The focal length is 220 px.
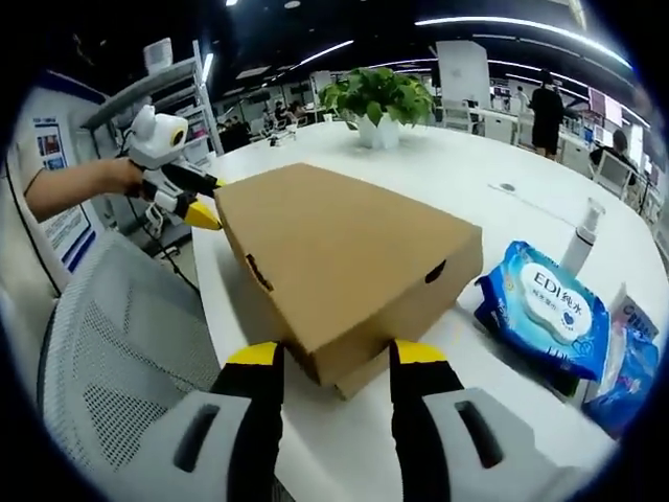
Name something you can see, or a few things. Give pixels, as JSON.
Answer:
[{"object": "mesh chair", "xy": [106, 365]}]

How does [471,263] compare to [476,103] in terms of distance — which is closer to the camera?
[471,263]

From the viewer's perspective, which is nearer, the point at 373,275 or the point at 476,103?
the point at 373,275

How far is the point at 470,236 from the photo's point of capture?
0.429 ft

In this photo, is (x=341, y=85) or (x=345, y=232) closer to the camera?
(x=345, y=232)

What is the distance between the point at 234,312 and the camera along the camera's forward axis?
0.237m

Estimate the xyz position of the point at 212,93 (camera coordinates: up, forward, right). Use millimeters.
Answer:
(4447, 4470, -3548)

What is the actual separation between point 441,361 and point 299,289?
0.247ft

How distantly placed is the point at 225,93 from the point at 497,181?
709.2cm

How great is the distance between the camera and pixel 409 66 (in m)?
4.338

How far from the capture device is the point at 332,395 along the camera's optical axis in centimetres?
15.1

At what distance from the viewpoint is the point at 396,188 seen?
421 mm

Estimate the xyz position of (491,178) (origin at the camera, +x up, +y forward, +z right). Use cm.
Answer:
(16.7, 41.7, 38.0)

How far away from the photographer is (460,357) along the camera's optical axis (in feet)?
0.504

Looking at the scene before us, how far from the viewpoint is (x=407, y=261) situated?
0.114 meters

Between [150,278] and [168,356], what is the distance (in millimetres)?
106

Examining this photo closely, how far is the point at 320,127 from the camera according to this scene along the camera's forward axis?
143.4 centimetres

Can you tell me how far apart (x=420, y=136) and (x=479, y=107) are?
190.28 inches
